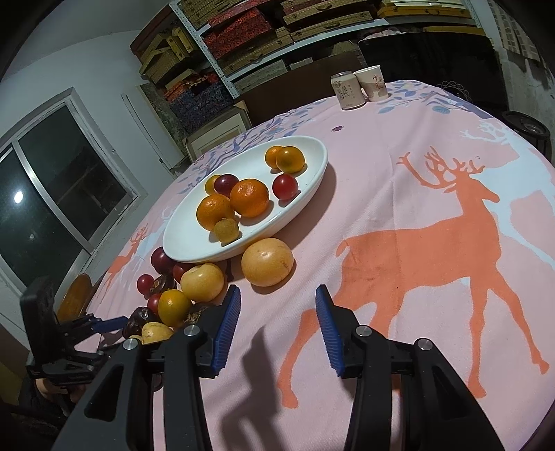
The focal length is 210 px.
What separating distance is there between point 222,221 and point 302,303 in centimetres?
13.1

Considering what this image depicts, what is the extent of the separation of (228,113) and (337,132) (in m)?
1.28

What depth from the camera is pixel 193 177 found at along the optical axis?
1.946 feet

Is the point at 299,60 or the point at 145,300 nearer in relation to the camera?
the point at 145,300

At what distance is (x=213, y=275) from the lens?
18.5cm

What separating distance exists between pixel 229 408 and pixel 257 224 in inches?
7.20

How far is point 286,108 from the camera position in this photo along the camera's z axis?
122.6 cm

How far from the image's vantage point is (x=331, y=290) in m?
0.14

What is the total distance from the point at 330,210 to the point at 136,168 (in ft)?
5.22

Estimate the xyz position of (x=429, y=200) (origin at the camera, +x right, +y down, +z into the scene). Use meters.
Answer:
(0.133, -0.032, 0.152)

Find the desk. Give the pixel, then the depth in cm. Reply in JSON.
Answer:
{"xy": [434, 156], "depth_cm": 17.8}

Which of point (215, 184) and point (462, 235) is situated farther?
point (215, 184)

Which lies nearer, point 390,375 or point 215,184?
point 390,375

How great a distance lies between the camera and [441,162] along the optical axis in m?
0.17

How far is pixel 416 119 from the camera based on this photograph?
24.1 centimetres

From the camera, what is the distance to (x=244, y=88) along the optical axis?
123.6 centimetres

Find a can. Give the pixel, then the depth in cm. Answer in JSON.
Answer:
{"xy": [348, 91], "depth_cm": 38.6}

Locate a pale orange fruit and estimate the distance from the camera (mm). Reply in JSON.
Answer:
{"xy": [266, 261], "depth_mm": 164}

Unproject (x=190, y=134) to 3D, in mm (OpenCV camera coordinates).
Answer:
(-729, -844, 1508)

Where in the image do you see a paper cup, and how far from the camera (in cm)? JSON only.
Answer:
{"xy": [372, 83], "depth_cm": 36.1}

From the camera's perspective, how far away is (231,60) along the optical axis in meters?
1.04

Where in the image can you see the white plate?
(312,174)
